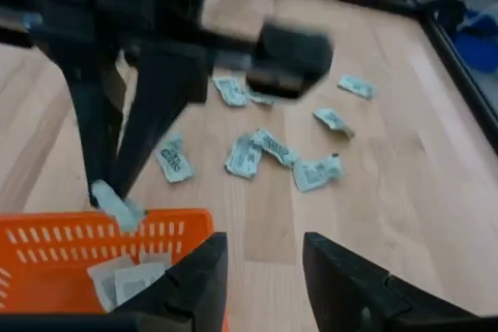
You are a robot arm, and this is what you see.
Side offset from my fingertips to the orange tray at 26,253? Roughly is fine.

16 centimetres to the left.

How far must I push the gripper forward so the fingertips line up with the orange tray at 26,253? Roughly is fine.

11 centimetres.

